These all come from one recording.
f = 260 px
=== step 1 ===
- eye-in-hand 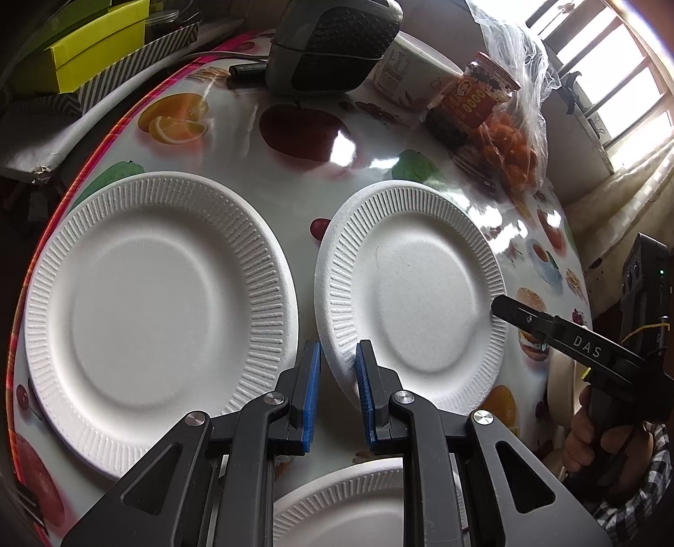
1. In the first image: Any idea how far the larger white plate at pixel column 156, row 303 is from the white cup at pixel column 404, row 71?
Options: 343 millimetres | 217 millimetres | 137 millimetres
343 millimetres
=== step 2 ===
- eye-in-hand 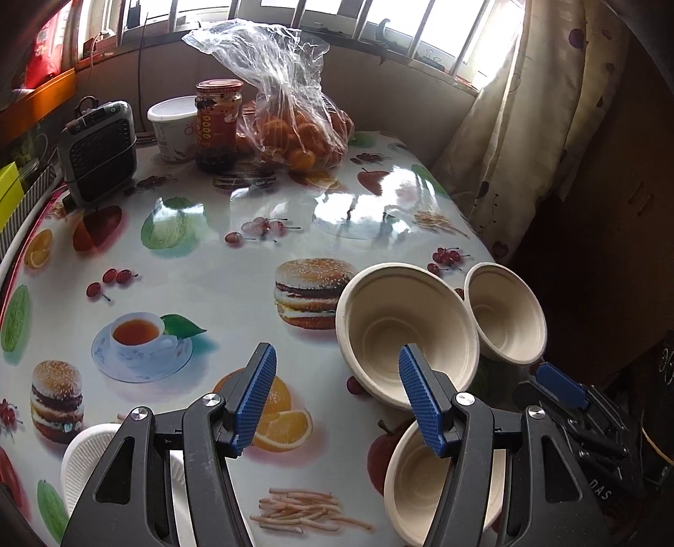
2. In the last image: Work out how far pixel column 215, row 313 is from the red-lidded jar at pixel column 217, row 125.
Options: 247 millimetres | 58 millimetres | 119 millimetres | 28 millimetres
247 millimetres
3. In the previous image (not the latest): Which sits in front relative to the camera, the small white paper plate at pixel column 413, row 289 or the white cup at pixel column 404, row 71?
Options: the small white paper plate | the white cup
the small white paper plate
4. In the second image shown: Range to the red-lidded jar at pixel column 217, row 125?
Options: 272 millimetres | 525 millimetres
272 millimetres
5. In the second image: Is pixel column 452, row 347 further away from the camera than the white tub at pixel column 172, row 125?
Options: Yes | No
No
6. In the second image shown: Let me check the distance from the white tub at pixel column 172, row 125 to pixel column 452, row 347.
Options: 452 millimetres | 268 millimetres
452 millimetres
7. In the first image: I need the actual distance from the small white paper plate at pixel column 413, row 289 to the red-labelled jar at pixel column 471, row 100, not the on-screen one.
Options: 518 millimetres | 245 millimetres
245 millimetres
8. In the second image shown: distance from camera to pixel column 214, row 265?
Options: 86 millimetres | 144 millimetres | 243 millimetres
243 millimetres
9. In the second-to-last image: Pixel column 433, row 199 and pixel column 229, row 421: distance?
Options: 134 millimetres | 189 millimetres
189 millimetres
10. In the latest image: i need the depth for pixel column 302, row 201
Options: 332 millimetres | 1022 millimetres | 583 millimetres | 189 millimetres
332 millimetres
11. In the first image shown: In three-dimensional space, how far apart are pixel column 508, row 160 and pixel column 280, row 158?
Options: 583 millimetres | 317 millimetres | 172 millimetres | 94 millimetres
317 millimetres
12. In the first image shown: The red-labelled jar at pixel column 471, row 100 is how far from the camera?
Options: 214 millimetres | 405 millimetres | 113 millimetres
214 millimetres
